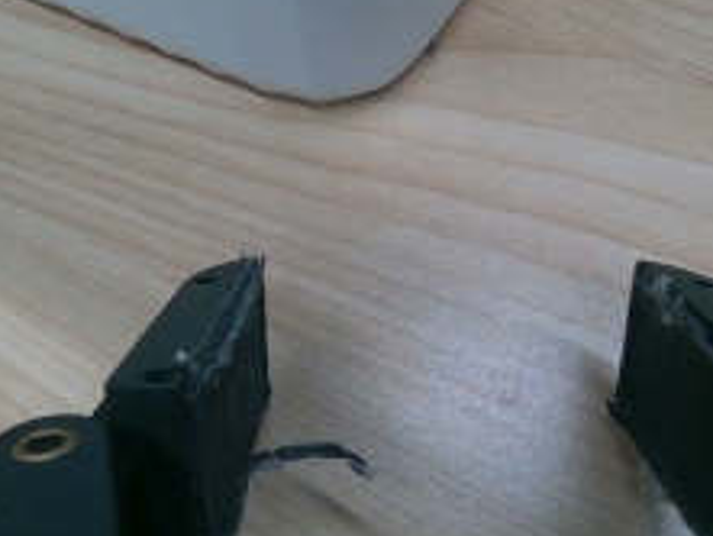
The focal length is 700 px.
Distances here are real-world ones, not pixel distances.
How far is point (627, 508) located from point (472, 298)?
0.130 ft

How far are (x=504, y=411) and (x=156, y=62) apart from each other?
0.325 ft

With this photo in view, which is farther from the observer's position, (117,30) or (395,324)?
(117,30)

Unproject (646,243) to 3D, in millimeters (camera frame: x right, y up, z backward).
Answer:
(51, 4, -120)

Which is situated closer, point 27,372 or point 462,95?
point 27,372

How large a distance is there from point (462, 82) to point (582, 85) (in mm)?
24

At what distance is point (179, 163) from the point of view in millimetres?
133

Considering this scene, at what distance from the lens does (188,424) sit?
66mm

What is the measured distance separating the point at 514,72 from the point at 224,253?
0.07 m

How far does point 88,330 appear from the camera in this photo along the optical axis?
0.12m

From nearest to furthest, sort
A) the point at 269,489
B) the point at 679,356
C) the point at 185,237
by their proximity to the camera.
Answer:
the point at 679,356
the point at 269,489
the point at 185,237

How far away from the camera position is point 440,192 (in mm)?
127

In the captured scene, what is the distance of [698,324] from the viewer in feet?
0.25

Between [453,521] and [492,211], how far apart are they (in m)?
0.05

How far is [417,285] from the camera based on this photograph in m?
0.12

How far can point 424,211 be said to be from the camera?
4.93 inches

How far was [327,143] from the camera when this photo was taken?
134 millimetres

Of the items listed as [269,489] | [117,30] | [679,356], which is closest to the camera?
[679,356]

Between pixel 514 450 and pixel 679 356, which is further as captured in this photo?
pixel 514 450

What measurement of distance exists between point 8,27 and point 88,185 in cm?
5.0

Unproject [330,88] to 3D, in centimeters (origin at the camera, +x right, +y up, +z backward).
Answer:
(-0.5, 3.3, -13.1)

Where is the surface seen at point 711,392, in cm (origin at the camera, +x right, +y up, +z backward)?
(3.7, -1.3, -7.1)

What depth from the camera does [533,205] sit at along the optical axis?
12.5 cm
